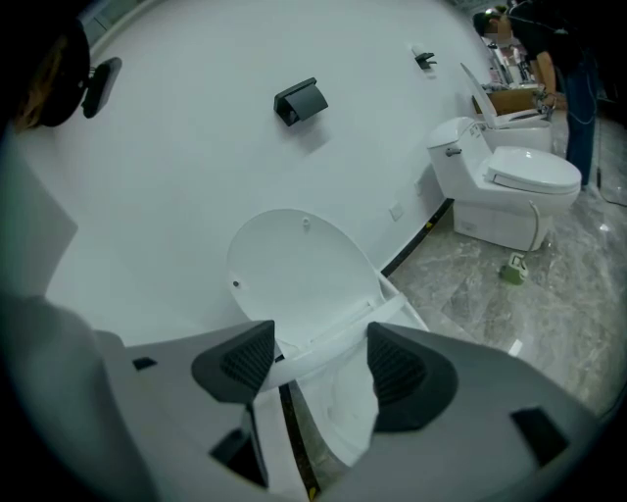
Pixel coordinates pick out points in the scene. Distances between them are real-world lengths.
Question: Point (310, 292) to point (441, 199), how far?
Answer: 45.4 in

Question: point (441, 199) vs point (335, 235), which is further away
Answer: Point (441, 199)

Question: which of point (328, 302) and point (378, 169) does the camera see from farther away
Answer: Point (378, 169)

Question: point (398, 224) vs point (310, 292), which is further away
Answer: Point (398, 224)

